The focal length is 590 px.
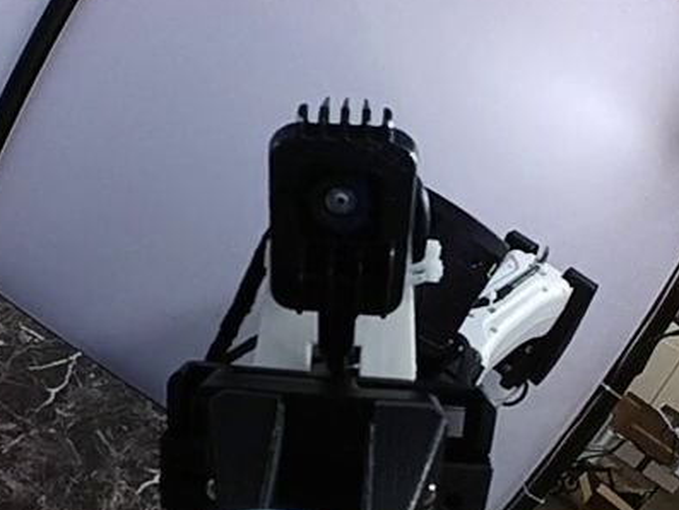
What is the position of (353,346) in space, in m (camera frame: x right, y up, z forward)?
(0.004, -0.028, 0.178)

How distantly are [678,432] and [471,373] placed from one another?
590 millimetres

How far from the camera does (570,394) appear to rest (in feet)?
2.701

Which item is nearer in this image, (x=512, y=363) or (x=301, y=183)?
(x=301, y=183)

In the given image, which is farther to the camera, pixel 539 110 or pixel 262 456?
pixel 539 110

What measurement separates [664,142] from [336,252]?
80.5cm

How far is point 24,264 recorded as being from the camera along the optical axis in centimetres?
84.3

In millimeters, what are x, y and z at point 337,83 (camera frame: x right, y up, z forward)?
(0, 237, 788)

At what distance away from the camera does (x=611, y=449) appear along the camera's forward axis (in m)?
0.824

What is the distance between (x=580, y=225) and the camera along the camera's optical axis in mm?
796

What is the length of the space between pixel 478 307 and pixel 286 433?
0.848ft

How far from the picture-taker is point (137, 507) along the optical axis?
559 mm

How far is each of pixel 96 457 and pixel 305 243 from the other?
56.1cm

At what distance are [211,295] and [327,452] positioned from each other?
2.281ft

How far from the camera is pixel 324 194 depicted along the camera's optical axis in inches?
5.82

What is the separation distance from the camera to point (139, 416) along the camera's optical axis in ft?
2.379

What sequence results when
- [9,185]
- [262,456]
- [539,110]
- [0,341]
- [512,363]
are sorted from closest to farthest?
[262,456] → [512,363] → [0,341] → [539,110] → [9,185]

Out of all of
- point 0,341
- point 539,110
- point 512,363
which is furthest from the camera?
point 539,110

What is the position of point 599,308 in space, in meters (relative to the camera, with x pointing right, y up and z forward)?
(0.383, -0.074, 0.806)

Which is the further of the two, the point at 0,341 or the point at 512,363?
the point at 0,341

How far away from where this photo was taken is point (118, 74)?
0.802 metres

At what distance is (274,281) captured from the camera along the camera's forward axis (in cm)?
16.0

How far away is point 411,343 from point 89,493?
1.621ft
